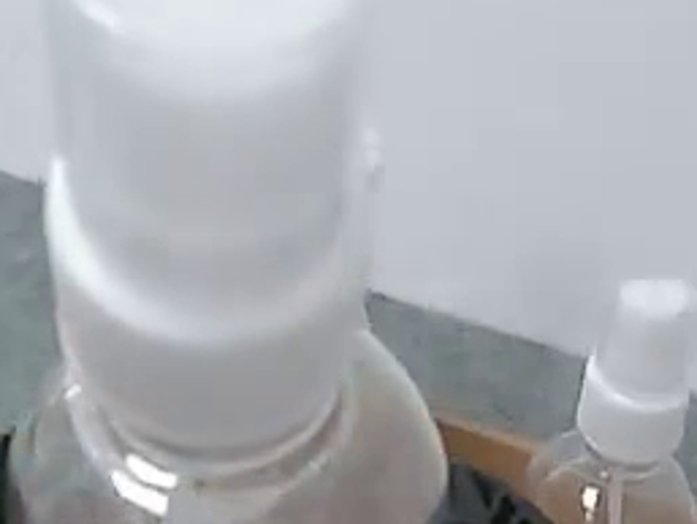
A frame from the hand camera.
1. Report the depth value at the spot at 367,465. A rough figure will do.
4 inches
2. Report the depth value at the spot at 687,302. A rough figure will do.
11 inches
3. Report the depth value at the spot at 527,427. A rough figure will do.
19 inches
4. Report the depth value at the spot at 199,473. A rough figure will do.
4 inches
